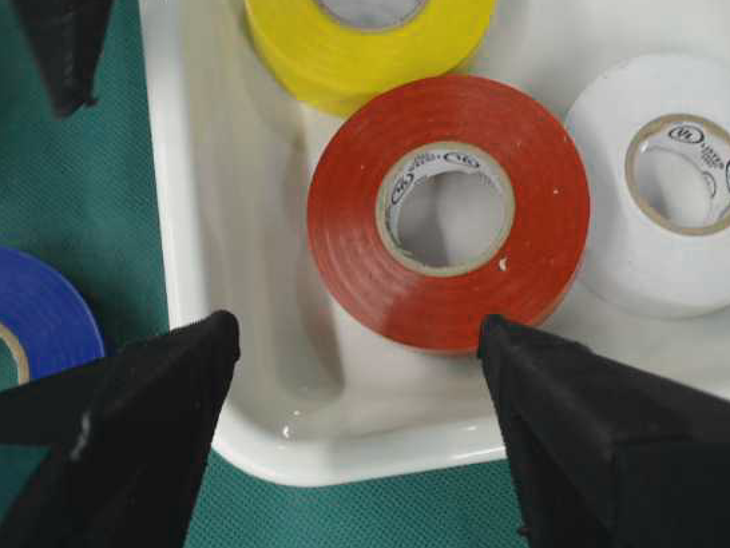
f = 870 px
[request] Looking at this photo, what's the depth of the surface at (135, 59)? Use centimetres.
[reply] 26.6 cm
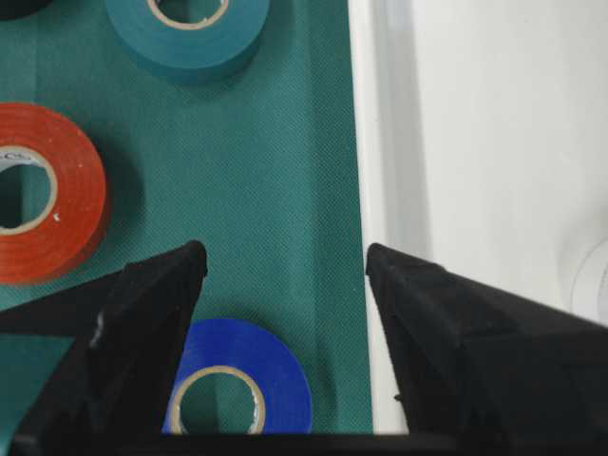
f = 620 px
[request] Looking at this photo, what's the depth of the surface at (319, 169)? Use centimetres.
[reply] 28.3 cm
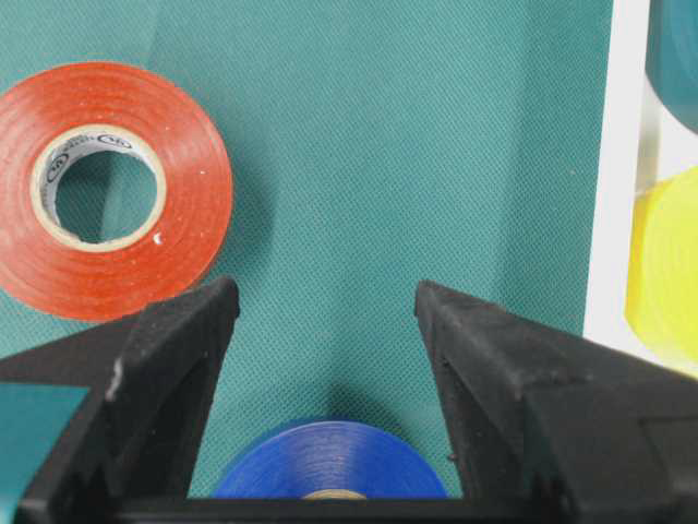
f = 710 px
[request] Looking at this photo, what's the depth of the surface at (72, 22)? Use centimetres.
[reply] 22.0 cm
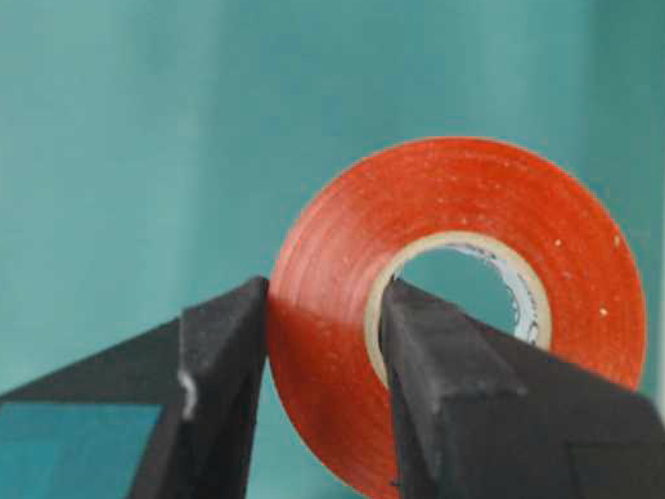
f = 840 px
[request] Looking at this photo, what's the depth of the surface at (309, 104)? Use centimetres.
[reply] 26.3 cm
